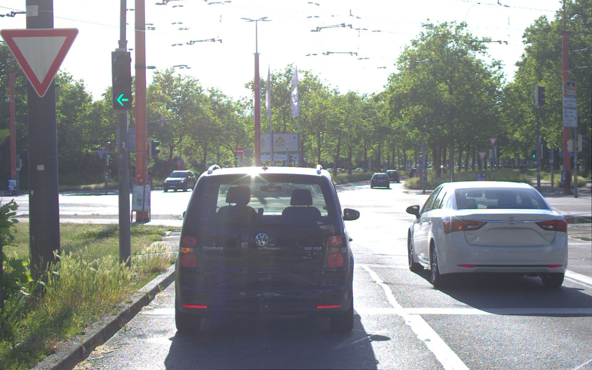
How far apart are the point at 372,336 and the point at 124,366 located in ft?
8.89

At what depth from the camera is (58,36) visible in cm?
1140

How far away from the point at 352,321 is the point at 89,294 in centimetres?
283

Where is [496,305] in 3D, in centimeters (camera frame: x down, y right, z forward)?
(147, 241, 1257)

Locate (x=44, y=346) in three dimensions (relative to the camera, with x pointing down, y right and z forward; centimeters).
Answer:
(130, -197, 834)

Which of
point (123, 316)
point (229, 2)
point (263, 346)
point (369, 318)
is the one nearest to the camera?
point (263, 346)

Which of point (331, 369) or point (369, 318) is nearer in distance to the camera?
point (331, 369)

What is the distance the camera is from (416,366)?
8571 millimetres

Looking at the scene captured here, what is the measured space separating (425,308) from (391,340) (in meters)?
2.62

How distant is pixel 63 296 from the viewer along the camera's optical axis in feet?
33.5

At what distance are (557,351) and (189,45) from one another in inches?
882

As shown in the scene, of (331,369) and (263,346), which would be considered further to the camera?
(263,346)

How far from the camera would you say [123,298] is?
11486mm

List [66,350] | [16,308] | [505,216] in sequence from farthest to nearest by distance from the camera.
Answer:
[505,216] > [16,308] > [66,350]

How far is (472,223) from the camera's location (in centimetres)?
1341

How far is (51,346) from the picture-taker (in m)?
8.22

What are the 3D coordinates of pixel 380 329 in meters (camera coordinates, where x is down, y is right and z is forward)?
(1.49, 0.88, 10.70)

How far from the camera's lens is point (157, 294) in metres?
12.6

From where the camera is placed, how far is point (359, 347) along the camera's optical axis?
31.5 feet

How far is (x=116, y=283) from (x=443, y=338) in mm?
3674

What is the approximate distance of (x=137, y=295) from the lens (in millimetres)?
12194

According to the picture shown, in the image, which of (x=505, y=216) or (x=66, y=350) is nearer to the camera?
(x=66, y=350)

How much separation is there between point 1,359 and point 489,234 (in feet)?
24.0
